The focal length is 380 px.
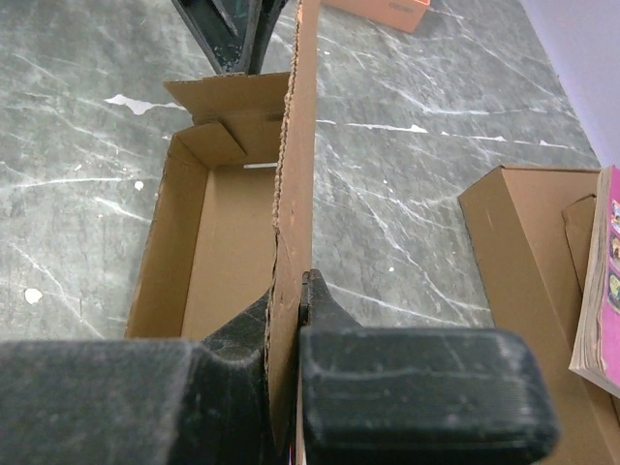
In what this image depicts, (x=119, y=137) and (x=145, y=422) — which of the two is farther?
(x=119, y=137)

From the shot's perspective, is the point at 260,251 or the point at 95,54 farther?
the point at 95,54

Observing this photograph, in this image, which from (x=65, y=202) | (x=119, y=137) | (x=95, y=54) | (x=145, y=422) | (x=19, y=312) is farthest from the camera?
(x=95, y=54)

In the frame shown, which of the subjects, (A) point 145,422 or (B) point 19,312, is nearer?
(A) point 145,422

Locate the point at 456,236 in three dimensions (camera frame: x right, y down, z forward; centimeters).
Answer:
(14.1, 0.7, 38.5)

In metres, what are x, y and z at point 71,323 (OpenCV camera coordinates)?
(-0.165, 0.062, 0.252)

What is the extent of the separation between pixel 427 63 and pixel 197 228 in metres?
0.370

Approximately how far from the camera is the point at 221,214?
12.38 inches

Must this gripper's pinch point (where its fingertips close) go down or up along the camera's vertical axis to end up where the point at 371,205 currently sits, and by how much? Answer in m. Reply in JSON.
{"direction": "up", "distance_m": 0.040}

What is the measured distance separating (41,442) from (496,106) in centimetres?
56.3

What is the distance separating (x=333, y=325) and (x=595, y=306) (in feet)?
0.873

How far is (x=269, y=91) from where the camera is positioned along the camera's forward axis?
263mm

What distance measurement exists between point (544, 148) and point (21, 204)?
1.844ft

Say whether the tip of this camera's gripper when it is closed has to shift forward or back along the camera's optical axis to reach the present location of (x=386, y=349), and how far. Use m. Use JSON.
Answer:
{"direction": "back", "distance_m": 0.117}

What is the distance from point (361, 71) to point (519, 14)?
1.225ft

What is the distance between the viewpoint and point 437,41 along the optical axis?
51.6 centimetres

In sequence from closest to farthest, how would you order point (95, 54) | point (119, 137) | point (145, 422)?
1. point (145, 422)
2. point (119, 137)
3. point (95, 54)

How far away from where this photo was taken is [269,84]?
258 mm

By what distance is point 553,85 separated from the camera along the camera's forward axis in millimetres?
562

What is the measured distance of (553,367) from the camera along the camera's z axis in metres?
0.303

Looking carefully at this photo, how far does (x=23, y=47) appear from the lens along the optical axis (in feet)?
1.064

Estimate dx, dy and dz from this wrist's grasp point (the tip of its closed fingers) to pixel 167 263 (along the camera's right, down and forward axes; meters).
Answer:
(-0.099, 0.006, 0.109)

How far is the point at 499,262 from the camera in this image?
354mm

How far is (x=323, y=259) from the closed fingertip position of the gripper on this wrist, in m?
0.180

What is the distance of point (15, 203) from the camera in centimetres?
27.2

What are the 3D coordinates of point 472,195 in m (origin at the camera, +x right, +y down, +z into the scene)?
(0.158, -0.035, 0.387)

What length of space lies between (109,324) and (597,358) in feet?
1.062
